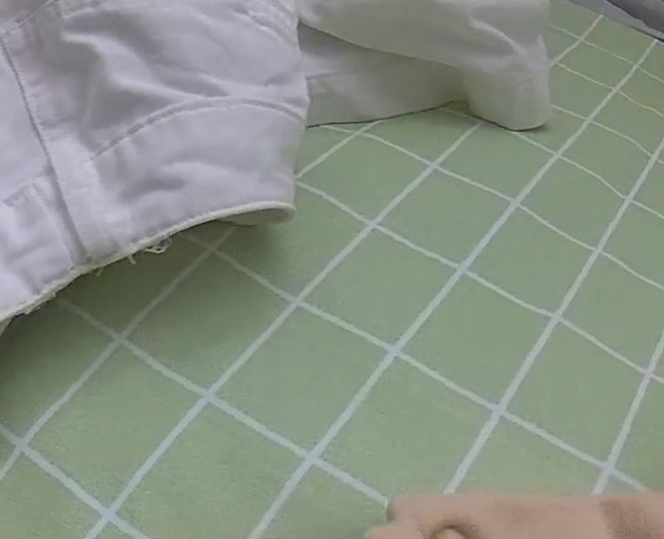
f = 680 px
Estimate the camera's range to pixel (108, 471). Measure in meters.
Approximately 0.183 meters
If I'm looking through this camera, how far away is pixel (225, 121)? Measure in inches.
Approximately 8.0 inches
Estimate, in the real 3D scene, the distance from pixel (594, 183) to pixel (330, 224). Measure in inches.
Approximately 4.8 inches
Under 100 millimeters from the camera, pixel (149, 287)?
No
